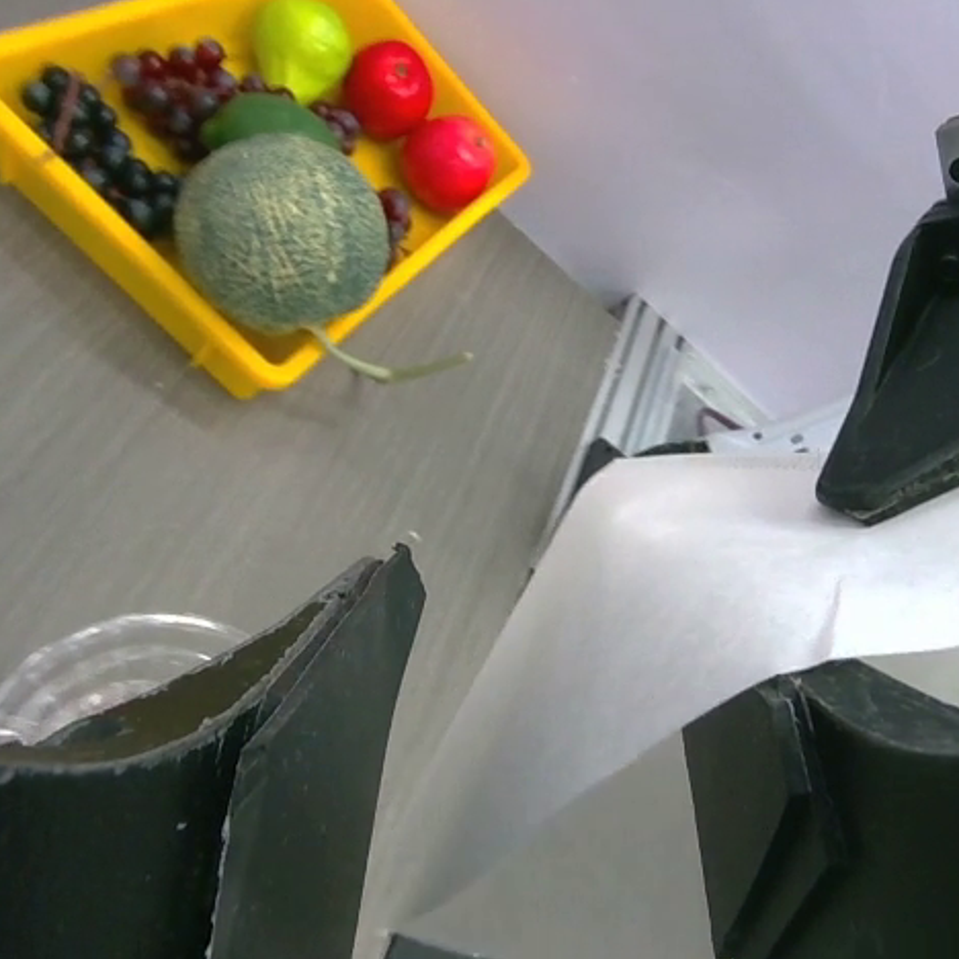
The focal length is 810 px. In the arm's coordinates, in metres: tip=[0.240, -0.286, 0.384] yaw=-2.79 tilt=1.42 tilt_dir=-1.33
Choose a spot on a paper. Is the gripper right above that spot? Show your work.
Paper: pixel (693, 580)
Spot straight below the gripper: (104, 791)
Offset right in the picture ≈ 0.010 m
Offset up in the picture ≈ -0.009 m (measured in the arm's xy plane; from this camera angle, the point appears above the landing spot)
Picture right, in the arm's axes = (cos(yaw), sin(yaw)) = (cos(-2.79), sin(-2.79)) = (-0.939, -0.344)
Picture up, in the arm's axes = (-sin(yaw), cos(yaw)) = (0.344, -0.939)
Move = offset right * picture right + offset up * picture up = 0.010 * (-0.939, -0.344) + (-0.009) * (0.344, -0.939) = (-0.012, 0.005) m
New position = tip + move = (0.240, -0.286) + (-0.012, 0.005) = (0.228, -0.281) m
Length of the move = sqrt((-0.012)^2 + 0.005^2) = 0.013 m
Lined up (within 0.02 m)? 0.013 < 0.02, so yes
